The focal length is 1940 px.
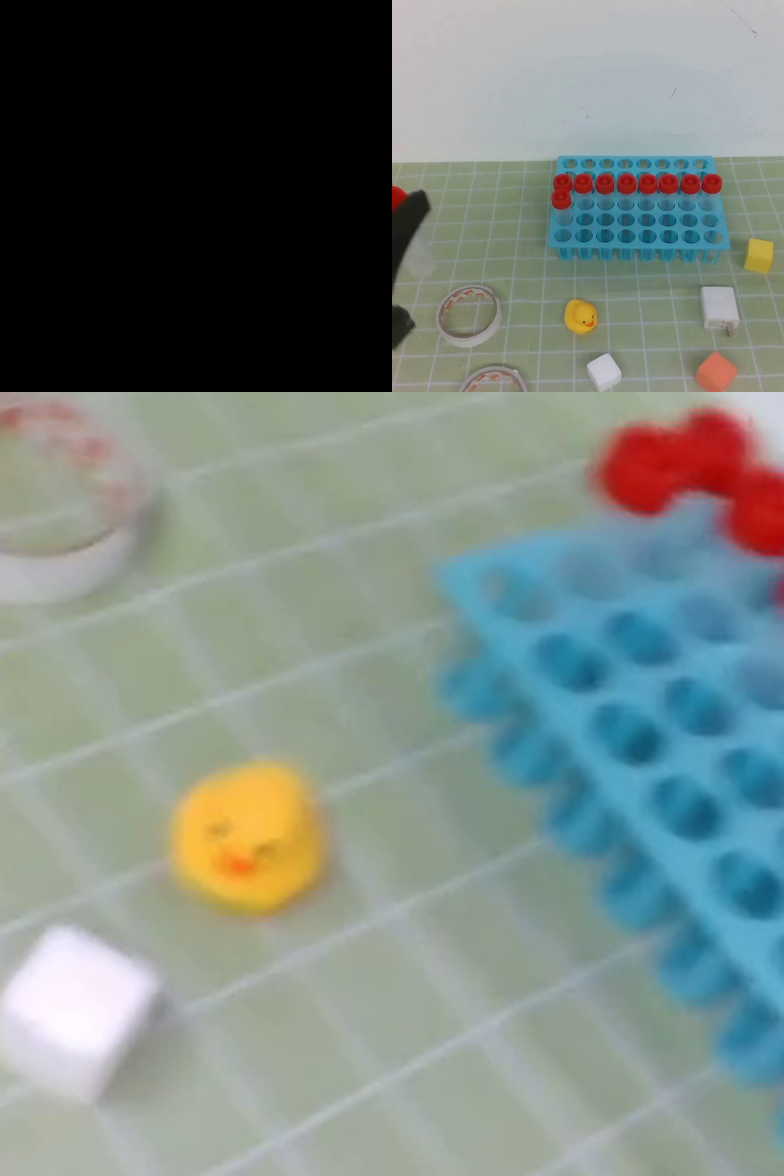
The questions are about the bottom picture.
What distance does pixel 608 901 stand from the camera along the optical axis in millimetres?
651

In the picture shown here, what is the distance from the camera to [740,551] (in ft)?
2.21

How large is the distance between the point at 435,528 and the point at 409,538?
0.044ft

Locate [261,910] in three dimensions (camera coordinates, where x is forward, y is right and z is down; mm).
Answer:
(605, -41, 40)

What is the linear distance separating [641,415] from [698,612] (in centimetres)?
20.1

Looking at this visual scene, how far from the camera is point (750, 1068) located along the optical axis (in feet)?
2.04

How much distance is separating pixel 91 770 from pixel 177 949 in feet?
0.24

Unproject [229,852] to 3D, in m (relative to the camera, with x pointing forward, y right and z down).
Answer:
(0.587, -0.049, 0.021)

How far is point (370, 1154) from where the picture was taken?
1.845ft

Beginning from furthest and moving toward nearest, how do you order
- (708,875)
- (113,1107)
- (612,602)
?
(612,602) → (708,875) → (113,1107)

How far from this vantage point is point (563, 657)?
65.5 cm

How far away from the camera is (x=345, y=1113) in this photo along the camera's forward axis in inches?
22.42

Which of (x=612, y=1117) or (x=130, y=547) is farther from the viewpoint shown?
(x=130, y=547)

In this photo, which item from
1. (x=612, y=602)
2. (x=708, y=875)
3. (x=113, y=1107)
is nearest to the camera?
(x=113, y=1107)

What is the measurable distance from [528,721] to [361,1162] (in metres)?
0.18

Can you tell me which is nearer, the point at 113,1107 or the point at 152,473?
the point at 113,1107

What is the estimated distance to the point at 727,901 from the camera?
619 millimetres

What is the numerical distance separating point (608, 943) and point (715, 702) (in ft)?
0.29

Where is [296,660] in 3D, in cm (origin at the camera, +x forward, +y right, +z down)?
(68.6, -3.4, -4.4)

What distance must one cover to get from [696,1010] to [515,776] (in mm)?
102

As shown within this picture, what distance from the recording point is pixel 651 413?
0.85 metres

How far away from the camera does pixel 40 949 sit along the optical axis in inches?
21.17
